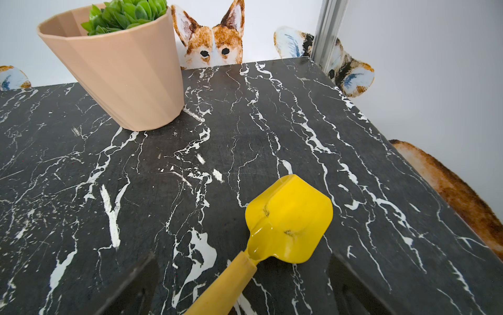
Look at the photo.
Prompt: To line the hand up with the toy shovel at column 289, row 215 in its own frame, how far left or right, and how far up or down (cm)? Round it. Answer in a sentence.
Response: To center the toy shovel at column 289, row 215 on the tool axis, the gripper moves 4 cm to the right and 2 cm down.

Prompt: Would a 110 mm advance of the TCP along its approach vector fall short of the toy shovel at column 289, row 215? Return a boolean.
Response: false

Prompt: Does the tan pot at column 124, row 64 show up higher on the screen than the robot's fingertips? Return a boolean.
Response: True.

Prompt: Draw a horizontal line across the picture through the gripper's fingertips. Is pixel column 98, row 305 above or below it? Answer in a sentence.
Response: Pixel column 98, row 305 appears below the gripper's fingertips in the picture.

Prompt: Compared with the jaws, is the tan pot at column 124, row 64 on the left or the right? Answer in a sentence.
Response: Measured against the claw, the tan pot at column 124, row 64 lies left.

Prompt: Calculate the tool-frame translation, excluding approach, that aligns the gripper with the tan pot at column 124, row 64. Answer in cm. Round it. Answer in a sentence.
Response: To center the tan pot at column 124, row 64 on the tool axis, the gripper moves 13 cm to the left and 9 cm up.

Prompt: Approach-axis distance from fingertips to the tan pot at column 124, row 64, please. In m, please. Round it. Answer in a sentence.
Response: Along the gripper's pointing direction, the tan pot at column 124, row 64 lies ahead of the fingertips by 0.14 m.

